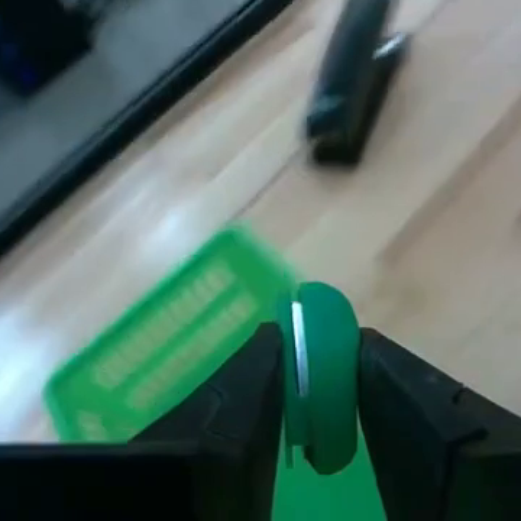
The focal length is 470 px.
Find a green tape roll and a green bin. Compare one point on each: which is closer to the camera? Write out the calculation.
Green tape roll: pixel (319, 379), depth ≈ 9.2 cm
Green bin: pixel (171, 348), depth ≈ 24.9 cm
Compare the depths: 9.2 < 24.9
Closer to the camera: green tape roll
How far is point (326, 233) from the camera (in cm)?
33.2
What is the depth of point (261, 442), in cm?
7.0
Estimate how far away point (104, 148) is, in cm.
44.2
